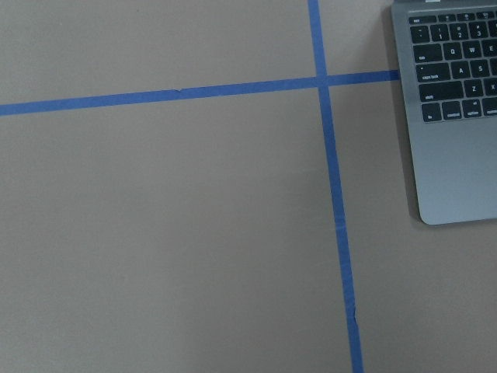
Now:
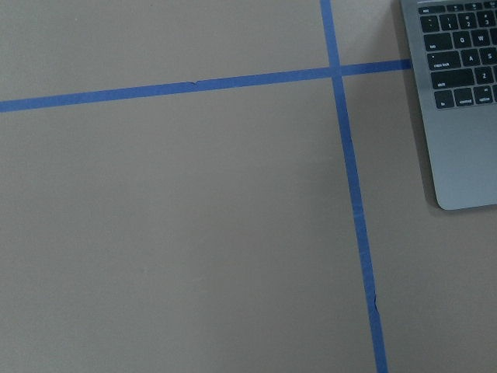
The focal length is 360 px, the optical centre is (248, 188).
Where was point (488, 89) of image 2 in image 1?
[477, 103]
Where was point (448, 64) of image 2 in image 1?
[437, 76]
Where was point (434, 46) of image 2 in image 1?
[423, 57]
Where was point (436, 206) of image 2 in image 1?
[419, 220]
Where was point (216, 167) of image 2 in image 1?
[199, 176]
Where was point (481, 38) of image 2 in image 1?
[472, 50]
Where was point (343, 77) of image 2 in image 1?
[330, 87]
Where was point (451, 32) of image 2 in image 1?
[442, 43]
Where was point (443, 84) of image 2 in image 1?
[431, 96]
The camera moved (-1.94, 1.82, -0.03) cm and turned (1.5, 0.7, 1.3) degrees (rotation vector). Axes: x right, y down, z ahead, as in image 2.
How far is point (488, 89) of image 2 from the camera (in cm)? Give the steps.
Same point in image 1: (477, 103)
Lens distortion: small
Without the rotation = (477, 103) rotated by (-1.5, -0.7, -1.3) degrees = (468, 108)
Disparity in x = 468 - 488 = -20 px
Pixels from centre = 468 - 248 = 220 px
Depth = (focal length * move right - pixels from centre * move ahead) / disparity = (360 * (-1.94) - 220 * (-0.03)) / (-20) = (-698.4 - (-6.6)) / (-20) = -691.8 / (-20) = 34.6 cm
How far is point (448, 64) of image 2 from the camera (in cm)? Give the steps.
Same point in image 1: (437, 76)
Lens distortion: small
Without the rotation = (437, 76) rotated by (-1.5, -0.7, -1.3) degrees = (428, 83)
Disparity in x = 428 - 448 = -20 px
Pixels from centre = 428 - 248 = 180 px
Depth = (focal length * move right - pixels from centre * move ahead) / disparity = (360 * (-1.94) - 180 * (-0.03)) / (-20) = (-698.4 - (-5.4)) / (-20) = -693 / (-20) = 34.6 cm
